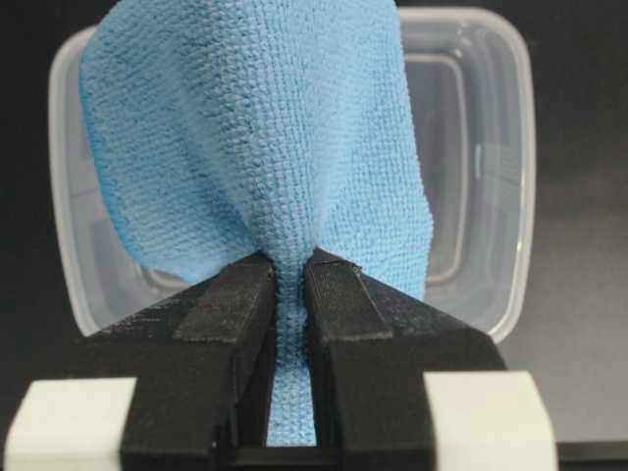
I'd like the distance from the camera to point (x=78, y=239). Answer: 29.2 cm
Estimate the distance that separates point (x=78, y=239) and point (x=67, y=211). Answer: 1.5 cm
please estimate depth for point (x=74, y=84) Answer: 27.4 cm
Say how far point (x=417, y=41) is from point (x=602, y=161). Answer: 11.6 cm
i need the depth for point (x=602, y=161) Answer: 32.0 cm
I'd like the distance from the camera to point (x=422, y=52). Answer: 30.6 cm
i need the depth for point (x=417, y=41) Answer: 29.8 cm
Find the depth of point (x=67, y=211). Answer: 28.4 cm
